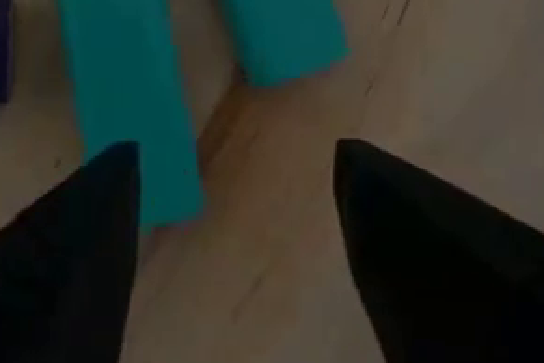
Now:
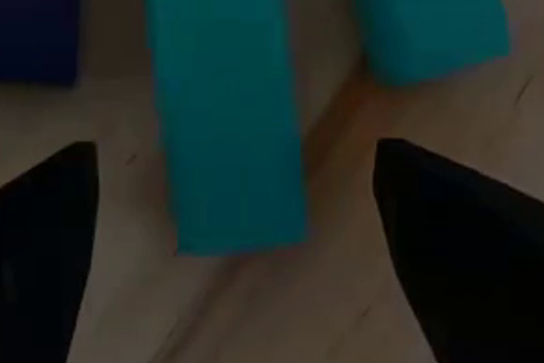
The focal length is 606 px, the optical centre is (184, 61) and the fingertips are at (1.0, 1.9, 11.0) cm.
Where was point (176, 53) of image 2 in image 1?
[85, 70]
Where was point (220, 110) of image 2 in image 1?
[124, 114]
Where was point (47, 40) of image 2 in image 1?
out of view
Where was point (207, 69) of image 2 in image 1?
[112, 82]
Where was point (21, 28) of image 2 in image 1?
out of view
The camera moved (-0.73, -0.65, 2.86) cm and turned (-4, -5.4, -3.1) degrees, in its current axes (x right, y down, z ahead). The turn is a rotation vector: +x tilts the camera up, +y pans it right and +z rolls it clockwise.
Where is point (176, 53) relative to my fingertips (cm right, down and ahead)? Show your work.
Same point in image 1: (85, 70)
Lens distortion: small
With the camera's turn undone = (85, 70) rotated by (4, 5.4, 3.1) degrees = (144, 24)
Disparity in x = 144 − 176 = -32 px
Pixels from centre = 144 − 184 = -40 px
Depth = (focal length × move right − pixels from centre × move ahead) ÷ disparity = (606 × (-0.73) − (-40) × 2.86) ÷ (-32) = (-442.38 − (-114.4)) ÷ (-32) = -327.98 ÷ (-32) = 10.2 cm
Right of the camera = (x − centre x) × depth ÷ focal length = (176 − 184) × 10.2 ÷ 606 = -0.1 cm
Down from the camera = (y − centre y) × depth ÷ focal length = (53 − 61) × 10.2 ÷ 606 = -0.1 cm
Offset = (right, down, depth) − fingertips = (-0.1, -0.1, 10.2) − (1.0, 1.9, 11.0) = (-1.1, -2.0, -0.8) cm
Between the fingers? no
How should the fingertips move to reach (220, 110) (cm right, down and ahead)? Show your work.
Same point in image 1: (124, 114)
Lens distortion: small
With the camera's turn undone = (124, 114) rotated by (4, 5.4, 3.1) degrees = (180, 70)
Disparity in x = 180 − 220 = -40 px
Pixels from centre = 180 − 184 = -4 px
Depth = (focal length × move right − pixels from centre × move ahead) ÷ disparity = (606 × (-0.73) − (-4) × 2.86) ÷ (-40) = (-442.38 − (-11.44)) ÷ (-40) = -430.94 ÷ (-40) = 10.8 cm
Right of the camera = (x − centre x) × depth ÷ focal length = (220 − 184) × 10.8 ÷ 606 = 0.6 cm
Down from the camera = (y − centre y) × depth ÷ focal length = (110 − 61) × 10.8 ÷ 606 = 0.9 cm
Offset = (right, down, depth) − fingertips = (0.6, 0.9, 10.8) − (1.0, 1.9, 11.0) = (-0.4, -1.0, -0.2) cm
Between the fingers? maybe
